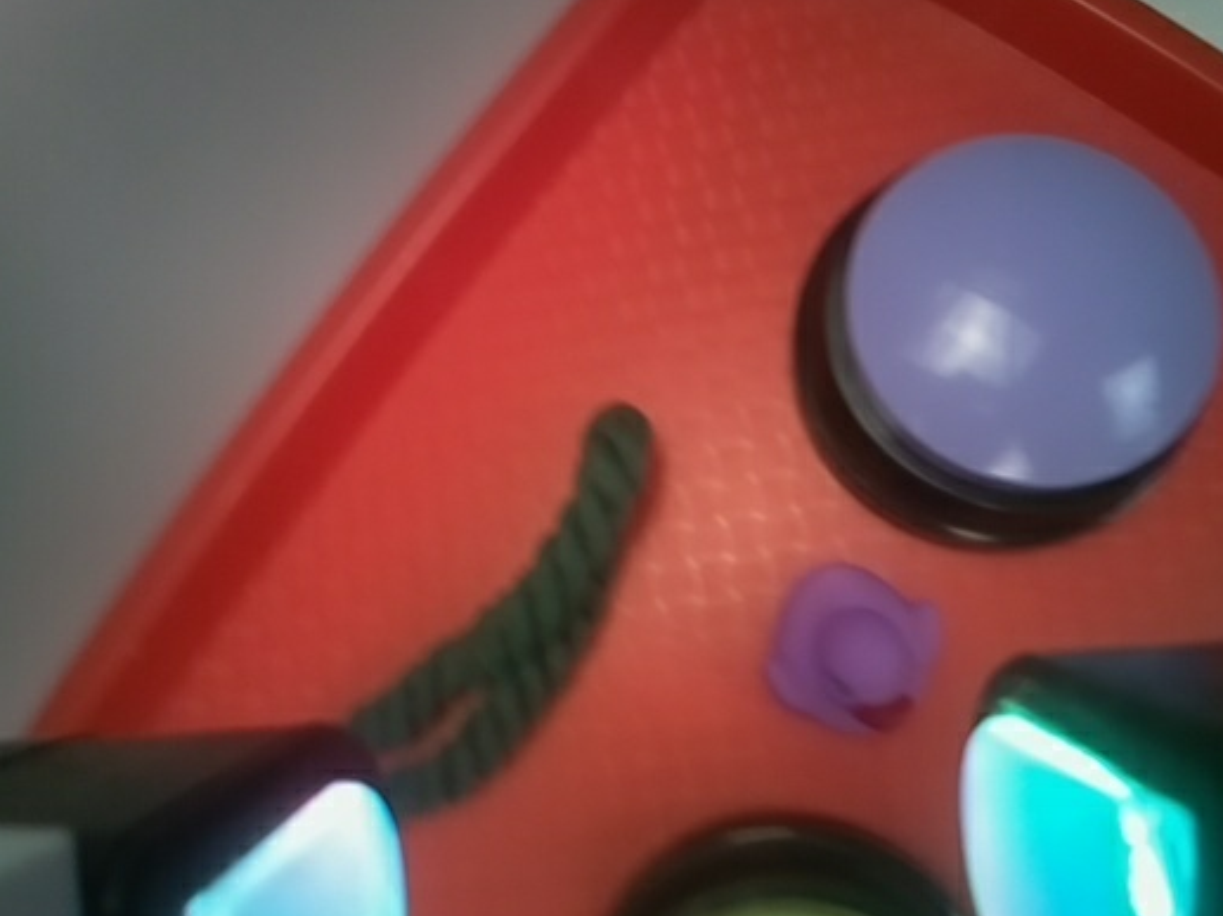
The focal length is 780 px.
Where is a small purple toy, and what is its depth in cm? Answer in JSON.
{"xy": [855, 649], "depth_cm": 14.8}
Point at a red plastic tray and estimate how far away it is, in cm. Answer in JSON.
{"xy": [613, 242], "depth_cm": 18.3}
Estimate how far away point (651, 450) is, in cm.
17.7
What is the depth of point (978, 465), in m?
0.142
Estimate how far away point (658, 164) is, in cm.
18.5
